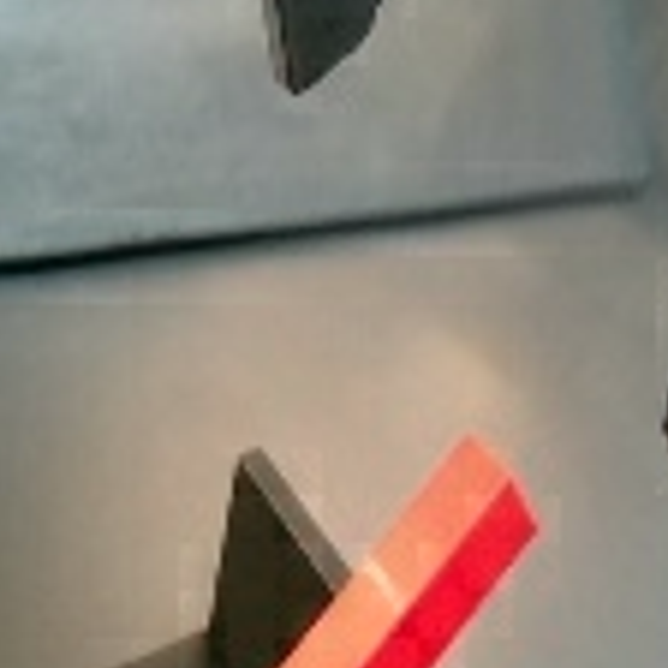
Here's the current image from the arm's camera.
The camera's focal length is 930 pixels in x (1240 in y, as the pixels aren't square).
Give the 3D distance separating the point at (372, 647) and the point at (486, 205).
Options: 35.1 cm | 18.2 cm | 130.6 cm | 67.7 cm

35.1 cm

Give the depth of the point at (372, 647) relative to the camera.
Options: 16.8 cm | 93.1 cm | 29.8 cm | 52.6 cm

16.8 cm

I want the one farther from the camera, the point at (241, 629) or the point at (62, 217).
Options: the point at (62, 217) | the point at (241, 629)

the point at (62, 217)

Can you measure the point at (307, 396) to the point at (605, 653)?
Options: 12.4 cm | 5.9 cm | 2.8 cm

12.4 cm

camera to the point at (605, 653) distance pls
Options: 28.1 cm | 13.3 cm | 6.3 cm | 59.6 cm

28.1 cm

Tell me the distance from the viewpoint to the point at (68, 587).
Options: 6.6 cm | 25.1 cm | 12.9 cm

25.1 cm

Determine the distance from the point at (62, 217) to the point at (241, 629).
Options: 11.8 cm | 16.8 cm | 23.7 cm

16.8 cm

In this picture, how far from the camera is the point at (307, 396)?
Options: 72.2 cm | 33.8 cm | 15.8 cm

33.8 cm

